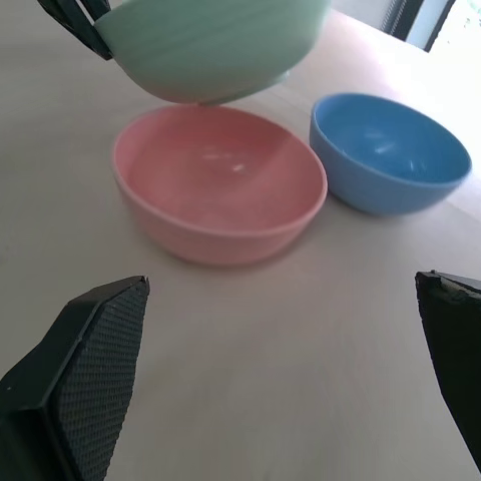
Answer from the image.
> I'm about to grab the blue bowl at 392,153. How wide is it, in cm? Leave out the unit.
11.3
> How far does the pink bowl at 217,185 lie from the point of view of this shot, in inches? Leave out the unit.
11.3
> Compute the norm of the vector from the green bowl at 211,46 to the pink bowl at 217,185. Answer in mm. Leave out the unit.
112
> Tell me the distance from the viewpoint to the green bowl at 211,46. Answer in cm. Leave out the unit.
18.7
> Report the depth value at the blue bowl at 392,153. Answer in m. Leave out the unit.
0.347
